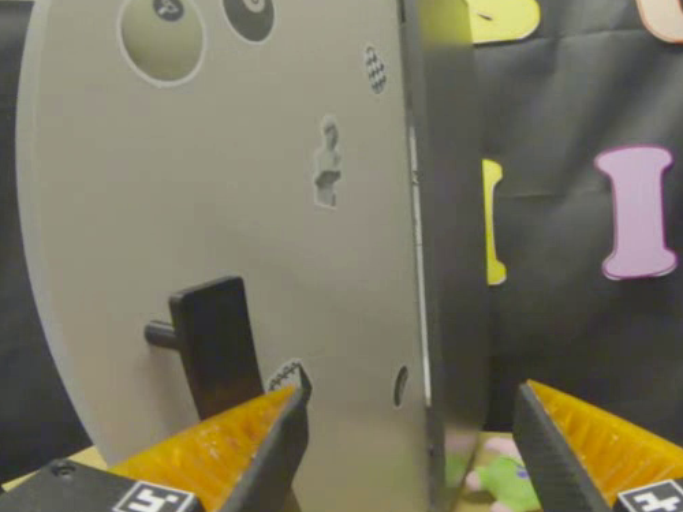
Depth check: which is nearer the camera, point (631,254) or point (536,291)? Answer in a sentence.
The nearer one is point (631,254).

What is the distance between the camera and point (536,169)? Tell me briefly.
About 72.6 cm from the camera.

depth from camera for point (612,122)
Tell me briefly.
Roughly 63.8 cm.

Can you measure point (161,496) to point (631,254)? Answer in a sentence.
I'd say 81.2 cm.

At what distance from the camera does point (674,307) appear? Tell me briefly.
About 63.6 cm.

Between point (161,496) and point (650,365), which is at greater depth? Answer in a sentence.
Point (650,365) is the farther one.

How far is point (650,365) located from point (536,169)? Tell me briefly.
Roughly 49.9 cm in a straight line.

